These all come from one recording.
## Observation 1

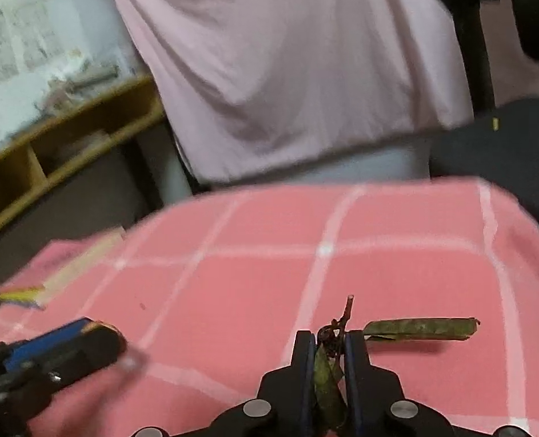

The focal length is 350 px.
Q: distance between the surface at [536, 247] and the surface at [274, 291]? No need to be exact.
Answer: It comes to 204 millimetres.
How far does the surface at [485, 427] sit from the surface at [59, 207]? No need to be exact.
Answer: Roughly 1324 millimetres in a straight line.
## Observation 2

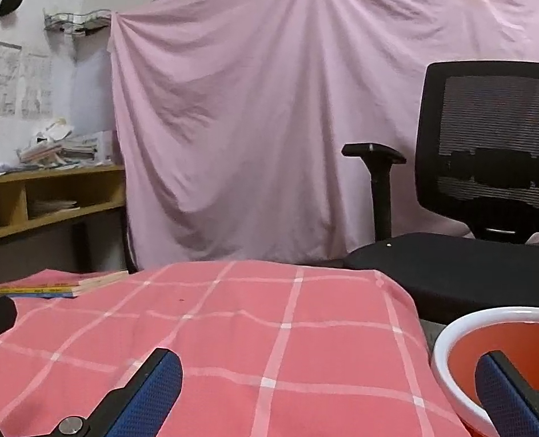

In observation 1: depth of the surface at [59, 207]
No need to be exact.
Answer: It's roughly 1110 millimetres from the lens.
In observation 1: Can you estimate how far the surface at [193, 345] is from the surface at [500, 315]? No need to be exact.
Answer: Estimated: 160 millimetres.
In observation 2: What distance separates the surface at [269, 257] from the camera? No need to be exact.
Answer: 1236 millimetres or so.
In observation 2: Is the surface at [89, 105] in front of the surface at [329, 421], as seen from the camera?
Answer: No
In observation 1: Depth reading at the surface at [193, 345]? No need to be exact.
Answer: The camera is 183 millimetres from the surface at [193, 345].
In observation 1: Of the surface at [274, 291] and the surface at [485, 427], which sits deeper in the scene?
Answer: The more distant is the surface at [274, 291].
